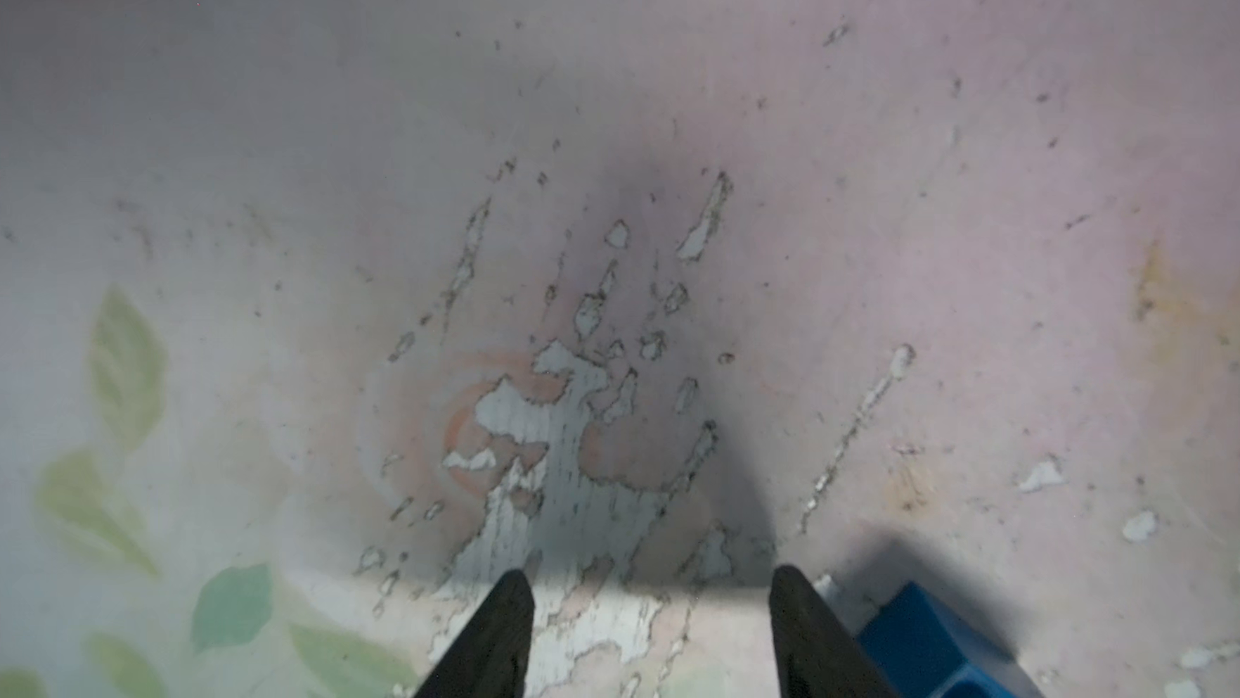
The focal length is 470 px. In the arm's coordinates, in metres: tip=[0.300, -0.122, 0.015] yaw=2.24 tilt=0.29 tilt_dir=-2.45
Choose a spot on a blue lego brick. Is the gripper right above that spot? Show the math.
Blue lego brick: at (933, 658)
Spot straight below the gripper: (650, 558)
Offset right in the picture ≈ 0.053 m
Offset up in the picture ≈ -0.009 m
Picture right, in the arm's axes = (cos(yaw), sin(yaw)) = (cos(2.24), sin(2.24)) = (-0.620, 0.784)
Picture up, in the arm's axes = (-sin(yaw), cos(yaw)) = (-0.784, -0.620)
Move = offset right * picture right + offset up * picture up = 0.053 * (-0.620, 0.784) + (-0.009) * (-0.784, -0.620) = (-0.026, 0.047) m
Goal = tip + move = (0.300, -0.122) + (-0.026, 0.047) = (0.274, -0.075) m
Distance to move = sqrt((-0.026)^2 + 0.047^2) = 0.054 m
Lined up (within 0.02 m)? 0.054 >= 0.02, so no
